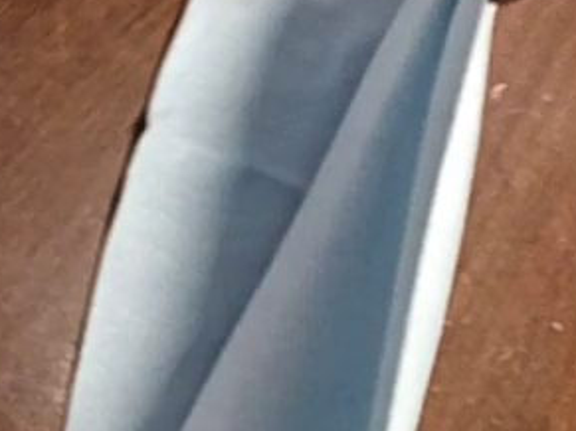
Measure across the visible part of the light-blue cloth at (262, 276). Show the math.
Physical size ≈ 5.2 cm
Endpoints: (110, 238), (442, 321)
Size in pixels = √((442 - 110)² + (321 - 238)²) = 342 px
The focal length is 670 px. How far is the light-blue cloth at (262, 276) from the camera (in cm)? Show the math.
Depth = focal length · physical size / size in pixels = 670 · 5.2 / 342 = 10.2 cm
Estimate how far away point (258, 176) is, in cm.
11.2
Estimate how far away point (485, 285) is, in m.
0.156
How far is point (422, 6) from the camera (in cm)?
10.5
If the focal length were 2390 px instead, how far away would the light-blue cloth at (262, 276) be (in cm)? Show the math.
Depth = focal length · physical size / size in pixels = 2390 · 5.2 / 342 = 36.3 cm
